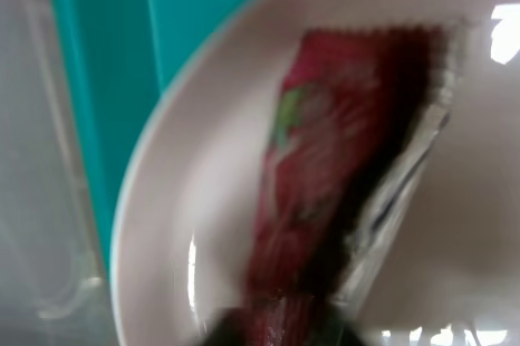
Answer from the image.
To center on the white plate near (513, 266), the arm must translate right.
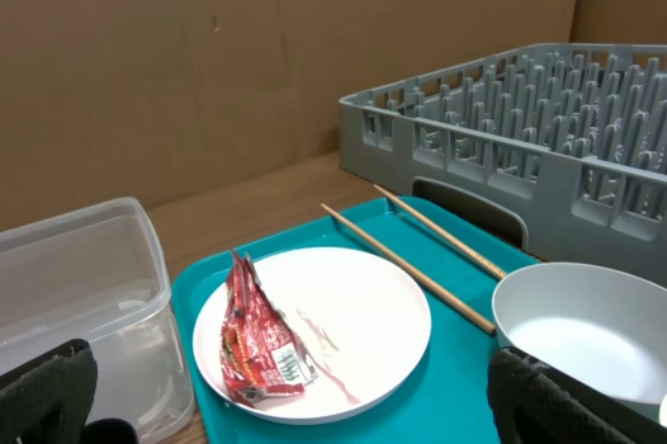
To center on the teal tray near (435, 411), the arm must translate right.
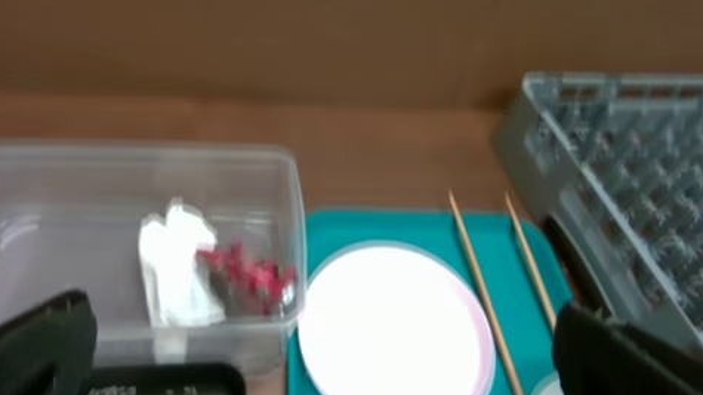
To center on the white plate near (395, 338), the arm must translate right.
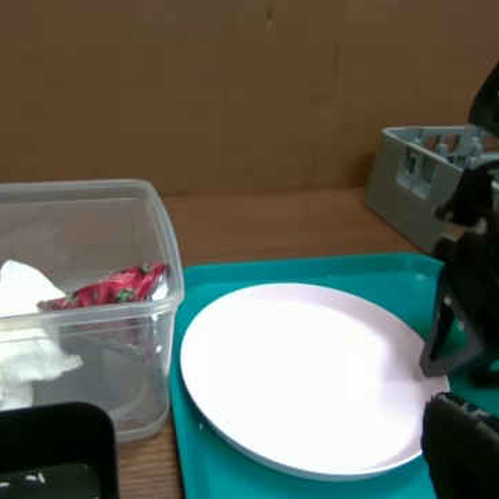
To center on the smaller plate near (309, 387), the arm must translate right.
